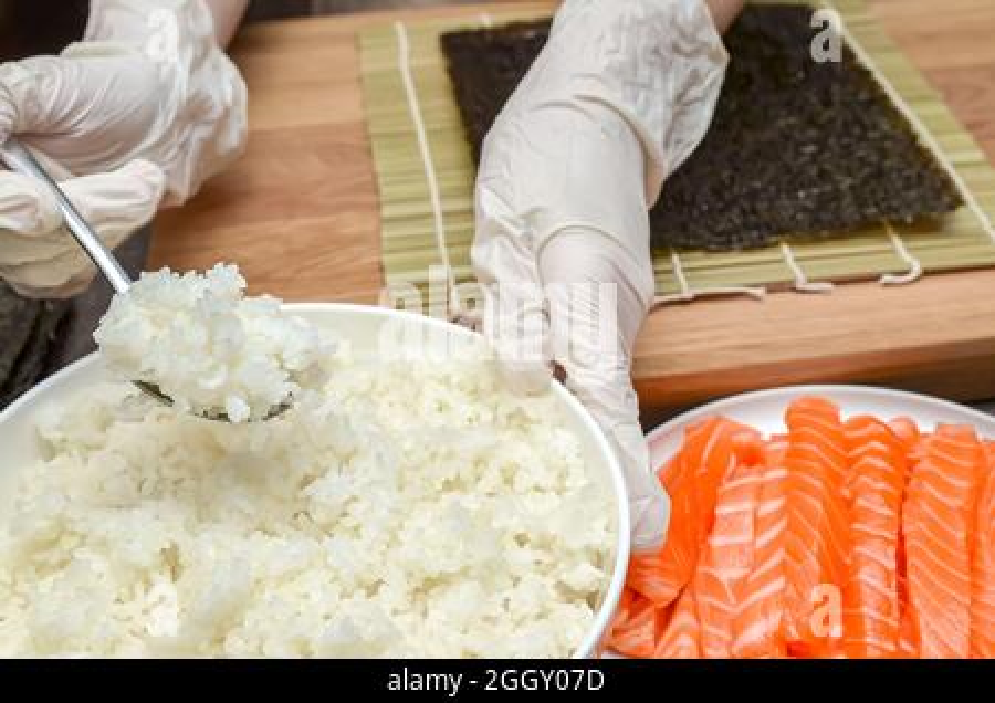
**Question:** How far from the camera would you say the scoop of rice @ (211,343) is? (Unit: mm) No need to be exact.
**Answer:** 565

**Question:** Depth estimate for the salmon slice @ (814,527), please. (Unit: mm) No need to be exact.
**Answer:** 637

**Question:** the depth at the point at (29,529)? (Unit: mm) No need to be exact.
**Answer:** 584

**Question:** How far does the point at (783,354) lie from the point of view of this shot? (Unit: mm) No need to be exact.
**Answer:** 723

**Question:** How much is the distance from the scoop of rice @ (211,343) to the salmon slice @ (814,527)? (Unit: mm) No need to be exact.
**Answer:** 222

